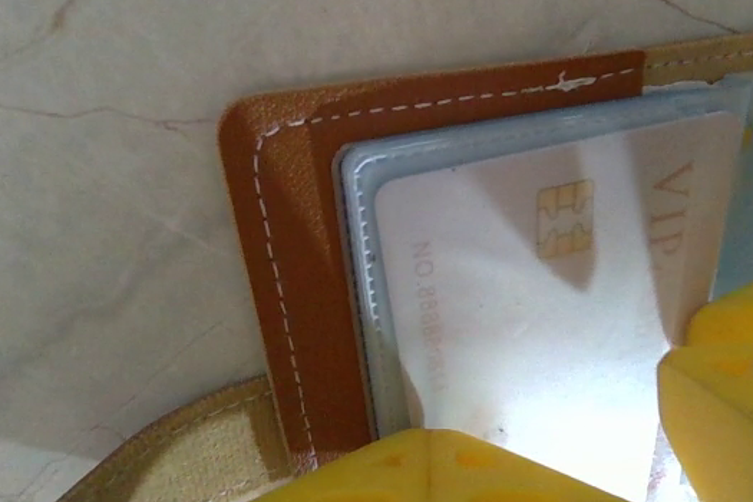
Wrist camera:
**Should you shift left or right to be lined up with the brown card holder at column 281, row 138?**
Left!

**how should the end effector move to reach the pale credit card, relative to itself
Round it.**
Head 0.02 m right, 0.03 m up and 0.00 m forward.

**Relative to the claw's center line in the wrist camera, how far up or down is the brown card holder? Round it.**
The brown card holder is 0.05 m up.

**From this vantage point, how far off is the brown card holder? Round it.**
The depth is 0.07 m.

